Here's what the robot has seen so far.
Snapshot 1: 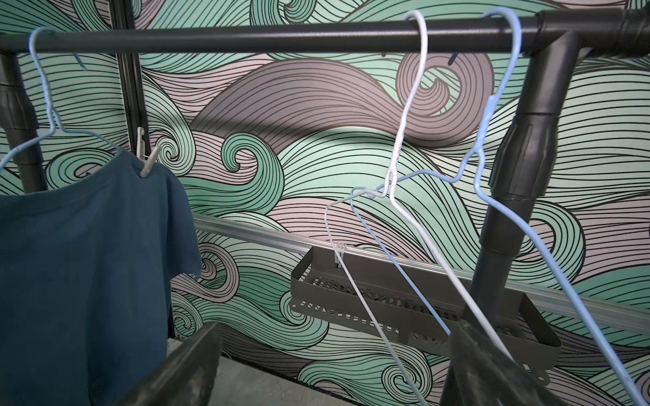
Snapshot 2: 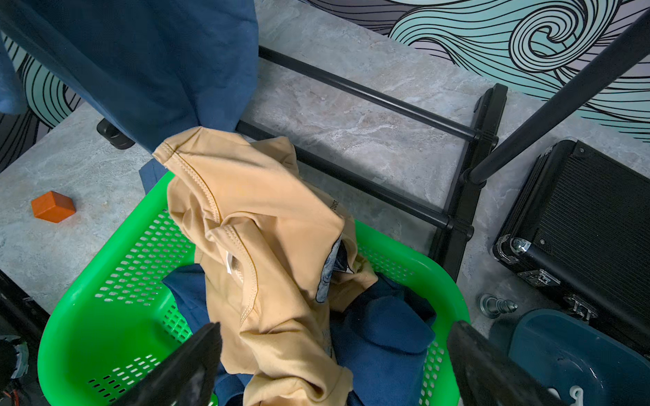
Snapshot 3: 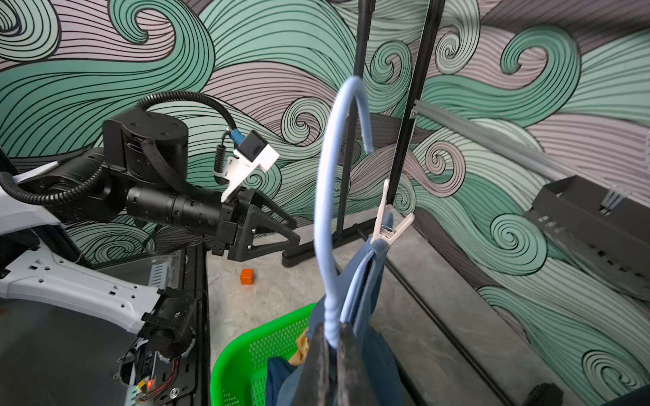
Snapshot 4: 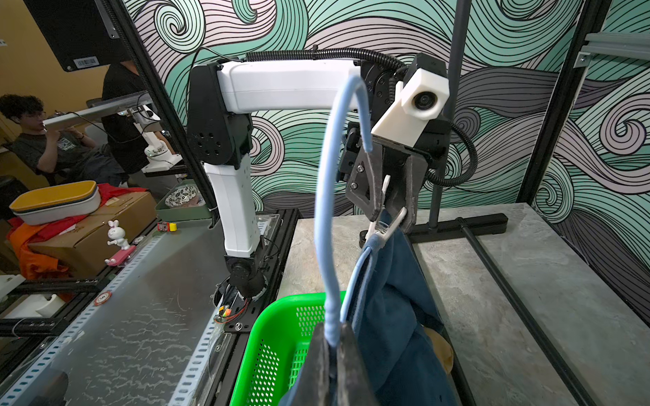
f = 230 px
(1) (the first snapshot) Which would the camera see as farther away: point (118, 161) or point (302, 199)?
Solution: Point (302, 199)
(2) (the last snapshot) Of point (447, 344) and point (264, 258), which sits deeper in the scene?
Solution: Point (264, 258)
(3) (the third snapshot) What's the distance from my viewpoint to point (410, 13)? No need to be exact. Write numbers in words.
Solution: Sixty-five centimetres
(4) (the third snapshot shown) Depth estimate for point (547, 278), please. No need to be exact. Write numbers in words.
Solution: Fifty-four centimetres
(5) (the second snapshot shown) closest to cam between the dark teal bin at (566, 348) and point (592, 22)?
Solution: The dark teal bin at (566, 348)
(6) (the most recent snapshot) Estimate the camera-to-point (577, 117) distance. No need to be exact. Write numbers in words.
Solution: Fifty-four centimetres
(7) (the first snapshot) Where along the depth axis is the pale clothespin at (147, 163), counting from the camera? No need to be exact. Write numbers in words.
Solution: Forty-two centimetres
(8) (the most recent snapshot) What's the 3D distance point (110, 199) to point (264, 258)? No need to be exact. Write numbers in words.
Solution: One hundred seven centimetres
